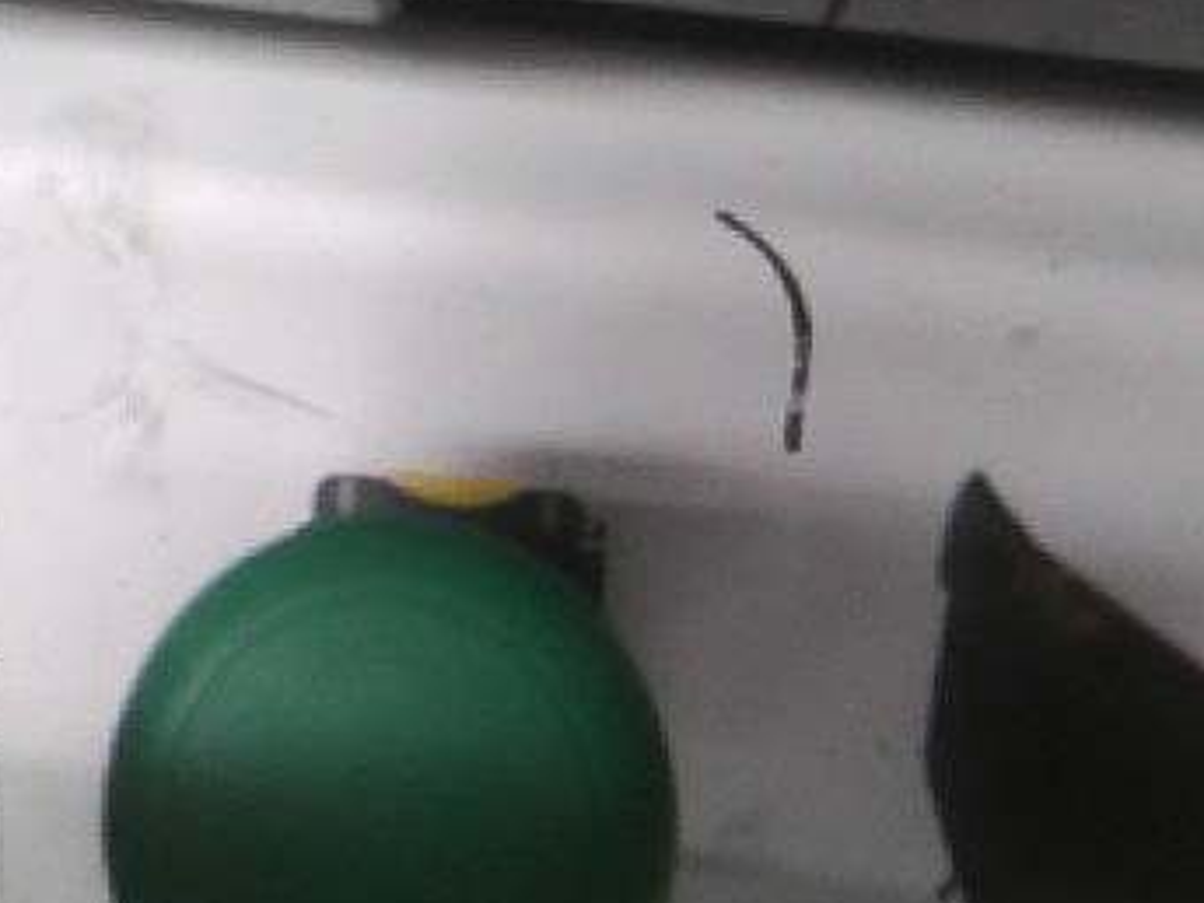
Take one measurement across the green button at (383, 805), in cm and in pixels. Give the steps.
Real size ≈ 3.7 cm
Endpoints: (110, 805), (673, 805)
Apparent size = 673 - 110 = 563 px
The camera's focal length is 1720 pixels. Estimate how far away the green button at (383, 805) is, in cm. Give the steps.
Depth = focal length × real size / apparent size = 1720 × 3.7 / 563 = 11.3 cm
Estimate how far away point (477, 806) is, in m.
0.111
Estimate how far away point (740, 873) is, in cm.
18.0
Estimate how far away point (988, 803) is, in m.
0.106
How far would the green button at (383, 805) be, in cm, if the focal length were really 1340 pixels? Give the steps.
Depth = focal length × real size / apparent size = 1340 × 3.7 / 563 = 8.8 cm
